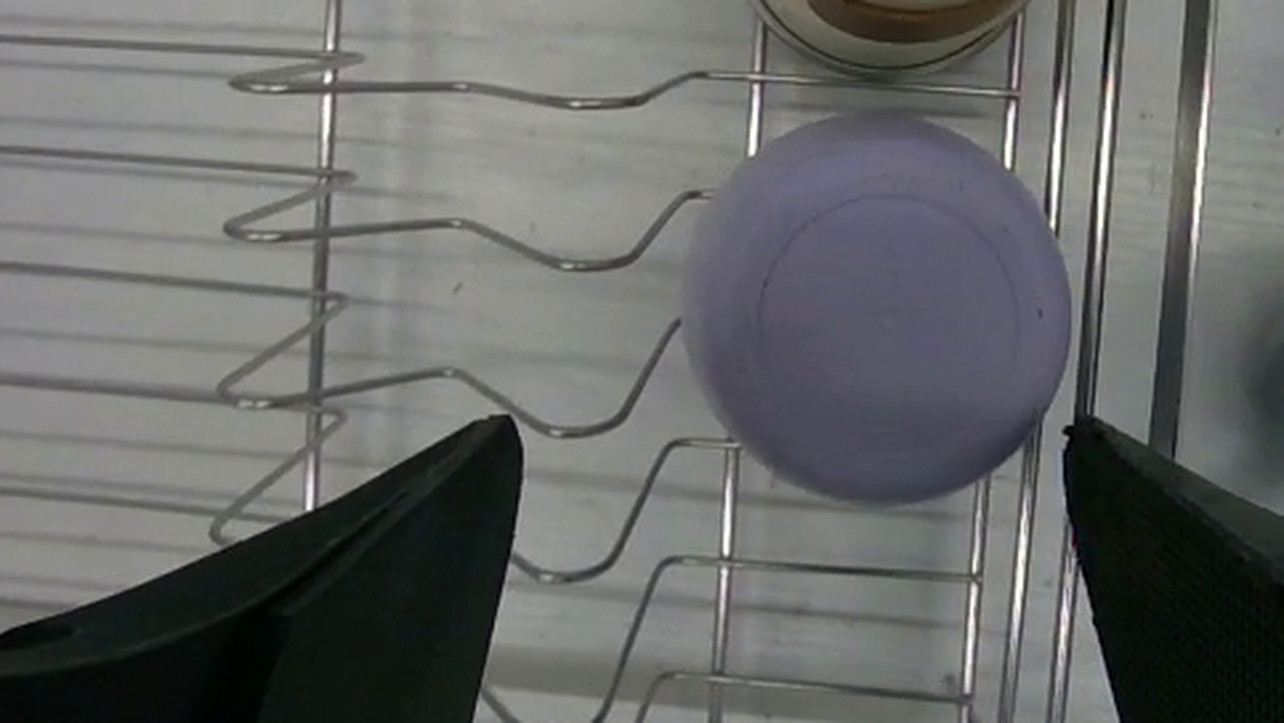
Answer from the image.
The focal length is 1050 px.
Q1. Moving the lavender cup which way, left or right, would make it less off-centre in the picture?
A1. left

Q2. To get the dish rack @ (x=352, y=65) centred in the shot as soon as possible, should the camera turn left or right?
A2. left

